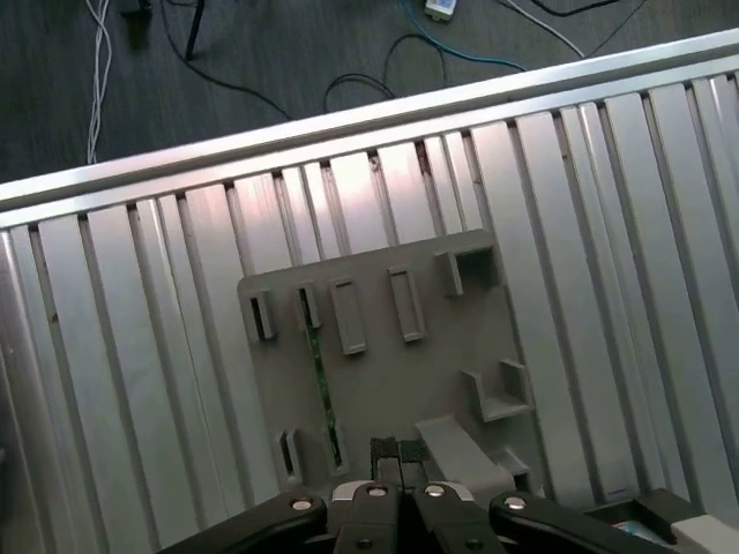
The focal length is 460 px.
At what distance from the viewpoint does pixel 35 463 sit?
13.96 inches

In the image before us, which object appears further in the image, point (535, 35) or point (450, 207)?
point (535, 35)

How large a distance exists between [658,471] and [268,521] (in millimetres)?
393

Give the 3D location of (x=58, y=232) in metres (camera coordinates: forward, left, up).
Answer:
(0.362, 0.247, 0.041)

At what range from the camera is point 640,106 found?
15.11 inches

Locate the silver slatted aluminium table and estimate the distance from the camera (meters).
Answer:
[140, 381], 0.360 meters

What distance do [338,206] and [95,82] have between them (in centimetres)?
117.7

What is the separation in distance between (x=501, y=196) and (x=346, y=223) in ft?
0.425

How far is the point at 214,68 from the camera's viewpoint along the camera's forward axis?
1.204 meters

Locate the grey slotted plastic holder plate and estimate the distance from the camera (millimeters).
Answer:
(381, 381), 362 millimeters

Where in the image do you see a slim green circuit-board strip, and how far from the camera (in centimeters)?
[320,369], 34.7 centimeters

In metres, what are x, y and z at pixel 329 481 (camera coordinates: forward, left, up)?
(0.358, 0.030, -0.156)

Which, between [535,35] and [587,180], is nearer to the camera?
[587,180]

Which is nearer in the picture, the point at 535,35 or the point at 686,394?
the point at 686,394

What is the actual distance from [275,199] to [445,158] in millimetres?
143

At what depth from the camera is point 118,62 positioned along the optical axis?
1200 millimetres

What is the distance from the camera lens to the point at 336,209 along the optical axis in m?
0.377

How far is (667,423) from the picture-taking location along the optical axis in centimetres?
37.7

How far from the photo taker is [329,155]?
1.221 feet

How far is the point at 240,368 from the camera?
1.194 feet
